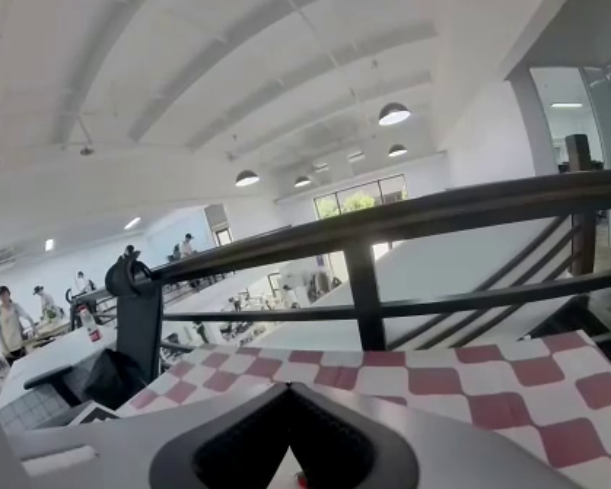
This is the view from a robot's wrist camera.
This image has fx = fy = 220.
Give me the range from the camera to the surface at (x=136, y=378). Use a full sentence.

Seen from the camera, the surface at (x=136, y=378) lies at a depth of 0.55 m.

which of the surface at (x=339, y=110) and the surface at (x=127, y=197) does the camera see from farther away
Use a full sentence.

Between the surface at (x=339, y=110) and the surface at (x=127, y=197), the greater distance from the camera belongs to the surface at (x=339, y=110).

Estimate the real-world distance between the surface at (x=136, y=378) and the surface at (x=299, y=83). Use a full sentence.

The surface at (x=299, y=83) lies at a distance from the surface at (x=136, y=378) of about 4.42 m.

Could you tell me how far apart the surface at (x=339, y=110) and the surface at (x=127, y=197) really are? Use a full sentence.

The direct distance between the surface at (x=339, y=110) and the surface at (x=127, y=197) works out to 4.39 m.

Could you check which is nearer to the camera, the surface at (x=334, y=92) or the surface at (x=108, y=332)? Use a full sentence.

Between the surface at (x=334, y=92) and the surface at (x=108, y=332), the one closer to the camera is the surface at (x=108, y=332).

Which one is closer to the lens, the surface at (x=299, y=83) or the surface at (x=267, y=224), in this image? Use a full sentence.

For the surface at (x=299, y=83) versus the surface at (x=267, y=224), closer to the camera is the surface at (x=299, y=83).

